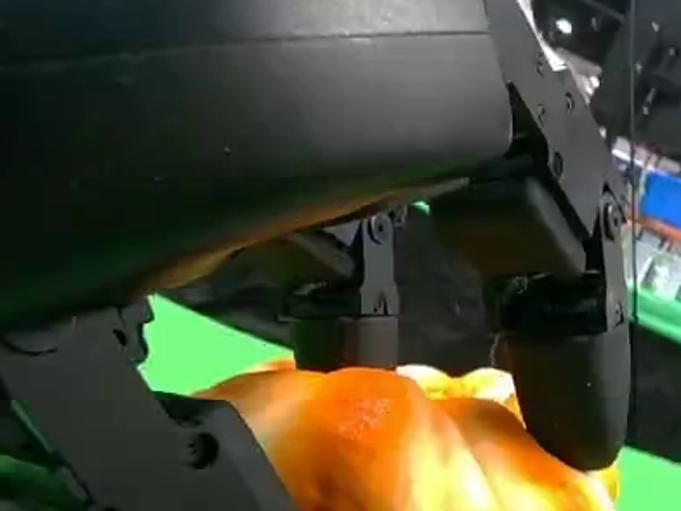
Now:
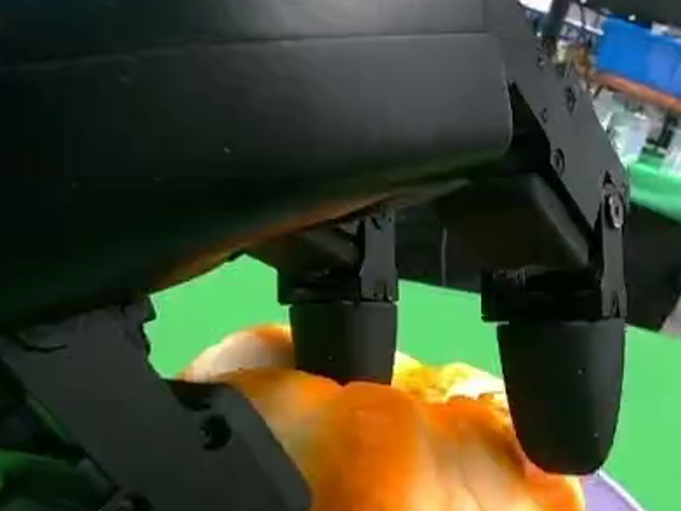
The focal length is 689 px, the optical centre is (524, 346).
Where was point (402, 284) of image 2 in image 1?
hidden
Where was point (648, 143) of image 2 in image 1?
out of view
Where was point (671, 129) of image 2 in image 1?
out of view
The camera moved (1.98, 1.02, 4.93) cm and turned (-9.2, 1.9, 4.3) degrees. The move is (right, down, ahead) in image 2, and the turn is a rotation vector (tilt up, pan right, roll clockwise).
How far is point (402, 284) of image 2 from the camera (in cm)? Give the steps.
Match in image 1: hidden, so can't triangulate
Depth by eye ≈ 46.2 cm
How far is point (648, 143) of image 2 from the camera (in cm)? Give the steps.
Match in image 1: out of view, so can't triangulate
Depth by eye ≈ 99.9 cm
